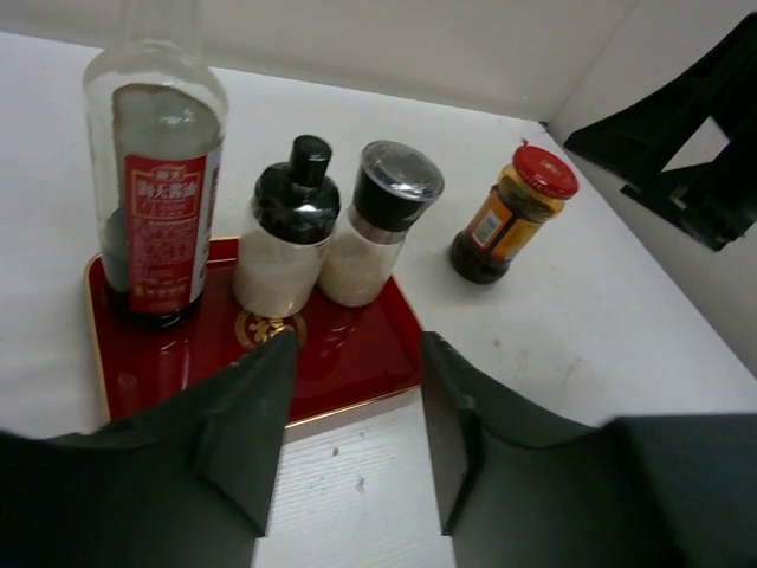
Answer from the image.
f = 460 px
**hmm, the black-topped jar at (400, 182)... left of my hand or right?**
Right, no doubt.

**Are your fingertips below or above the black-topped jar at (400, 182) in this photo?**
In the photo, the fingertips are below the black-topped jar at (400, 182).

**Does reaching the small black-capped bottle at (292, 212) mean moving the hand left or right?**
The answer is left.

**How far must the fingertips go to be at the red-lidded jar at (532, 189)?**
Roughly 30.1 centimetres.

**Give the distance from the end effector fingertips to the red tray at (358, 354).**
approx 22.7 centimetres

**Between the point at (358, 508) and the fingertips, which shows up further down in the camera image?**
In the camera image, the point at (358, 508) appears further down.

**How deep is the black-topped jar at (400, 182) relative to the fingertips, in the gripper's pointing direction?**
About 16.9 centimetres.

